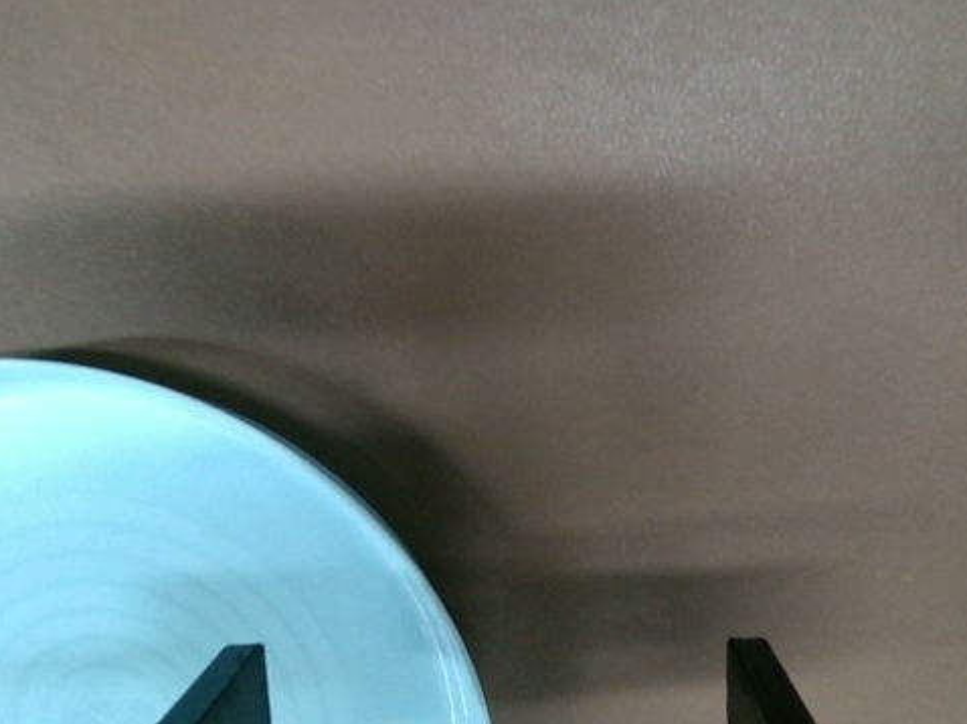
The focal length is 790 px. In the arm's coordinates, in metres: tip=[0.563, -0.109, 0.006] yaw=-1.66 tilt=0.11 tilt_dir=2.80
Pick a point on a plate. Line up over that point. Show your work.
Plate: pixel (102, 528)
Spot straight below the gripper: (503, 615)
Gap right in the image ≈ -0.089 m
Gap up in the image ≈ 0.022 m
Image right, in the arm's axes = (cos(yaw), sin(yaw)) = (cos(-1.66), sin(-1.66)) = (-0.089, -0.996)
Image up, in the arm's axes = (-sin(yaw), cos(yaw)) = (0.996, -0.089)
Move = gap right × image right + gap up × image up = -0.089 × (-0.089, -0.996) + 0.022 × (0.996, -0.089) = (0.030, 0.087) m
Target = tip + move = (0.563, -0.109) + (0.030, 0.087) = (0.593, -0.022) m
Distance to move = √(0.030² + 0.087²) = 0.092 m
Lined up before the move (within 0.02 m)? 0.092 ≥ 0.02, so no
